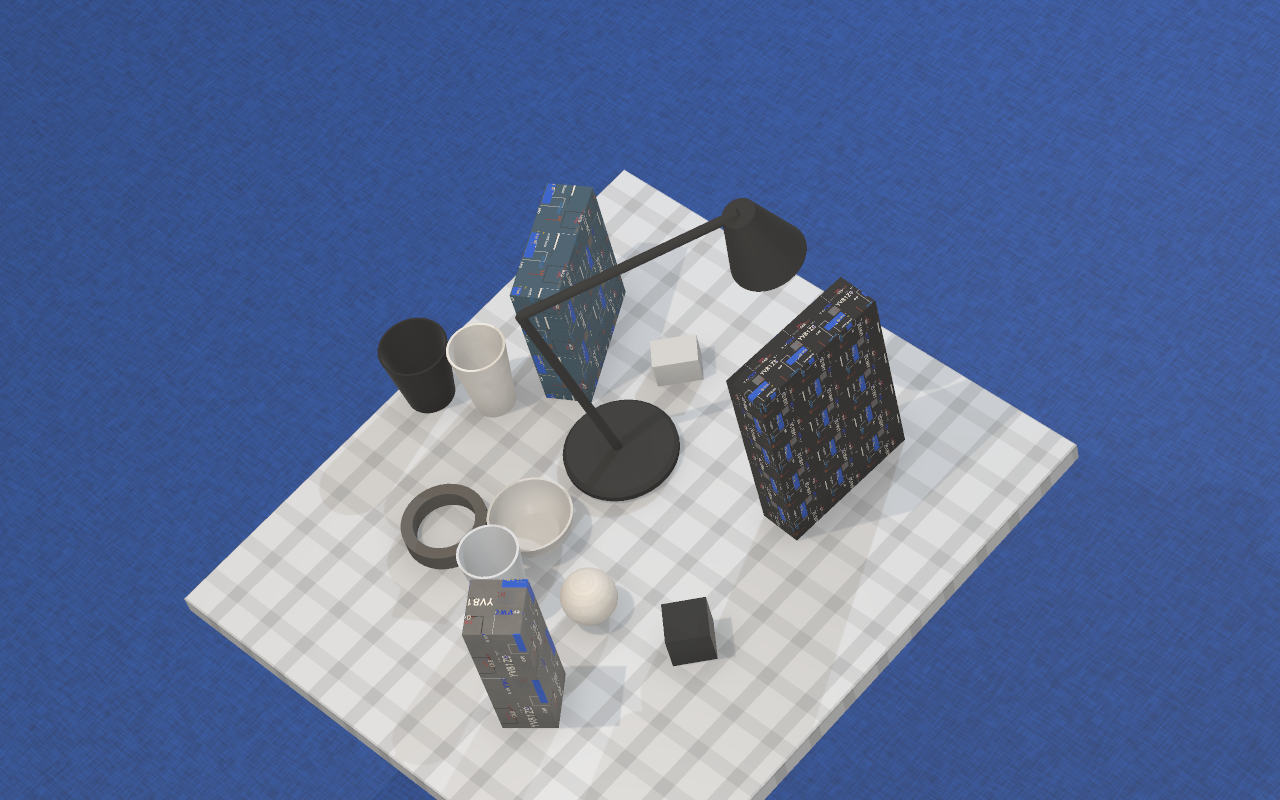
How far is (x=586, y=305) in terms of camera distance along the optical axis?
398.7 centimetres

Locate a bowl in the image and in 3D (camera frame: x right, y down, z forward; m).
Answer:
(533, 514), at (-0.126, 0.135, 3.961)

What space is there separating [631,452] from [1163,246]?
1.167m

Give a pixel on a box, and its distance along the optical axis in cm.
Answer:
(817, 408), 374.6 cm

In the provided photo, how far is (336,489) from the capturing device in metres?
4.041

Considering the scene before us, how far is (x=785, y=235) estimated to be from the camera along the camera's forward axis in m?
3.706

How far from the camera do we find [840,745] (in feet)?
14.560

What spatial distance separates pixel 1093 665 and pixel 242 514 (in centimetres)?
125.3

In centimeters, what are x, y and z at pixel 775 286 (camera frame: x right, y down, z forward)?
(15.0, -12.6, 372.0)

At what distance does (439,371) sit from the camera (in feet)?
13.171

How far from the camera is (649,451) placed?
396.6cm

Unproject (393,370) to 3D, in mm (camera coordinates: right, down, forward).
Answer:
(-298, -36, 4060)

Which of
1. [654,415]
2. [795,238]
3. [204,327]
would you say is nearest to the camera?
[795,238]

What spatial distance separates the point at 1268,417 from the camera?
4.609 meters

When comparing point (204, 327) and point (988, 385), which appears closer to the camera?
point (988, 385)

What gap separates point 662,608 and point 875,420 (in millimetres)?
330

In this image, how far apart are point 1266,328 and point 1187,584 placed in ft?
1.417

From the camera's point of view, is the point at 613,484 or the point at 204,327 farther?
the point at 204,327

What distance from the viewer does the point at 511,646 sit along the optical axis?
3.649m
